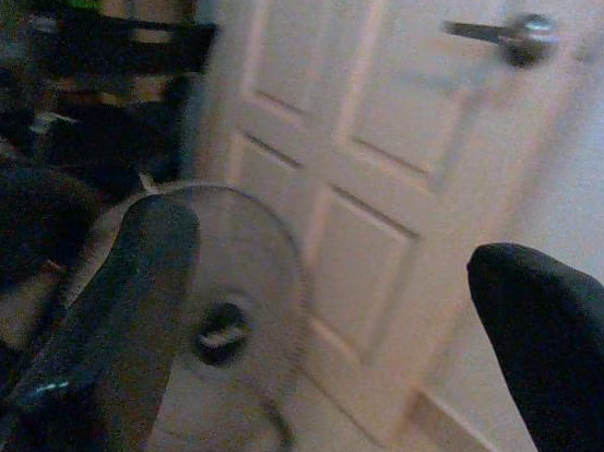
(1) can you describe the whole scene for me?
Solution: this is a dim, blurry view of a room, with two dark gripper fingers reaching in from the left and right. behind them there's a round fan with a dark centre, next to a light panelled door with a metal handle. the left side is dark and cluttered, and a pale wall is on the right.
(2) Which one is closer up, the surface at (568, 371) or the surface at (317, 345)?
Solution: the surface at (568, 371)
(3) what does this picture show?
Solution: it's a blurry, dim indoor shot with two dark gripper fingers in front of a round fan and a pale panelled door.
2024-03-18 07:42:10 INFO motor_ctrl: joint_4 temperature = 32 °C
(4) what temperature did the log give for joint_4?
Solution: the log gave 32 °c for joint_4.
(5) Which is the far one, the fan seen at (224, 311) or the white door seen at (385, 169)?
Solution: the white door
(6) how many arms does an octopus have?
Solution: an octopus has eight arms.
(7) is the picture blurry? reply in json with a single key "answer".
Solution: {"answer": "yes"}
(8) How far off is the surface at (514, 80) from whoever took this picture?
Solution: 57.5 cm
